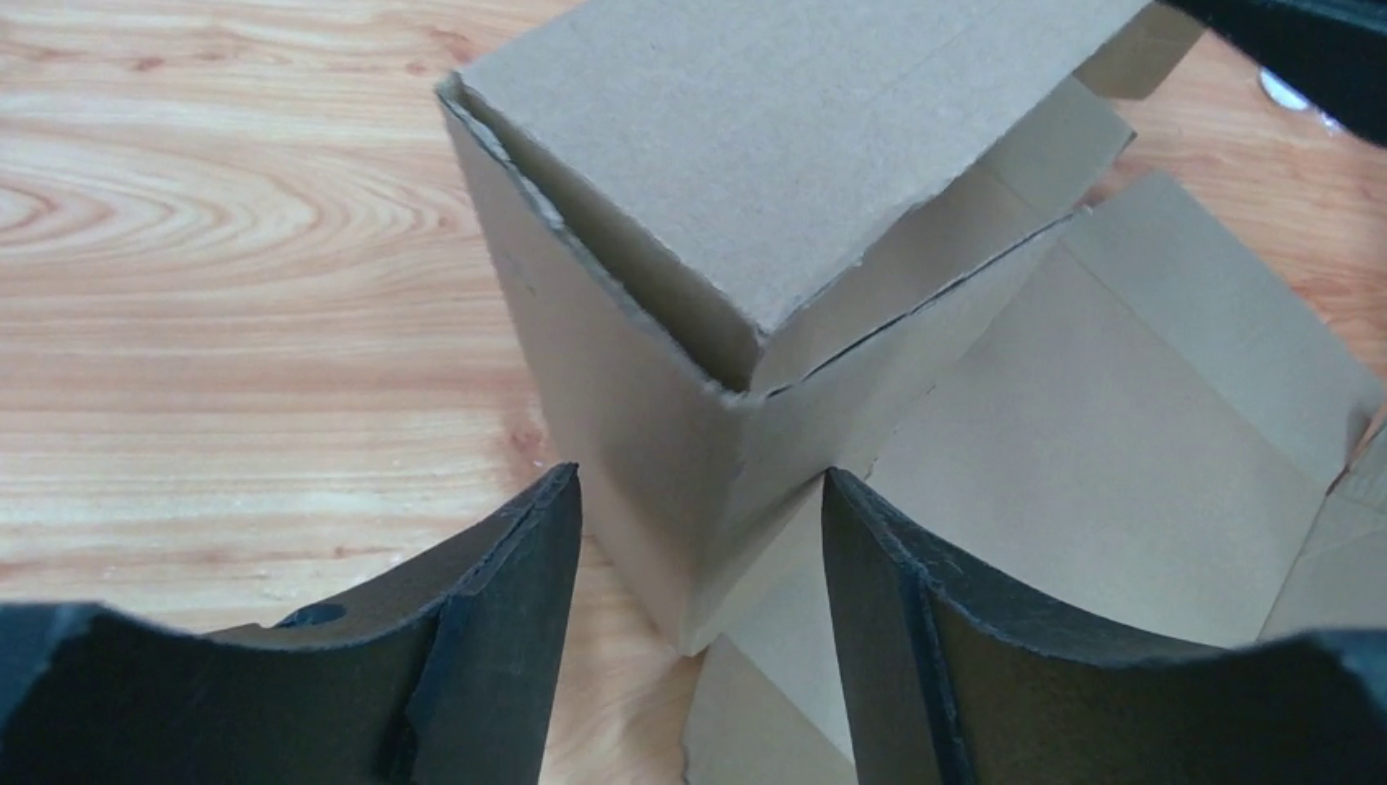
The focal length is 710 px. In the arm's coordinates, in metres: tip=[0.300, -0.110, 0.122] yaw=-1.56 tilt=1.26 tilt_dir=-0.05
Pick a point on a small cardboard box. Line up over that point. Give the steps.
Small cardboard box: pixel (1119, 453)
Where the gripper would land: (699, 482)
Error right in the picture ≈ 0.216 m
Error up in the picture ≈ 0.056 m
Picture right, in the arm's axes = (cos(yaw), sin(yaw)) = (cos(-1.56), sin(-1.56)) = (0.011, -1.000)
Picture up, in the arm's axes = (-sin(yaw), cos(yaw)) = (1.000, 0.011)
Move = error right * picture right + error up * picture up = 0.216 * (0.011, -1.000) + 0.056 * (1.000, 0.011) = (0.058, -0.215) m
New position = tip + move = (0.300, -0.110) + (0.058, -0.215) = (0.358, -0.325) m
Distance to move = sqrt(0.058^2 + (-0.215)^2) = 0.223 m
Lined up to begin with (within 0.02 m)? 0.223 >= 0.02, so no
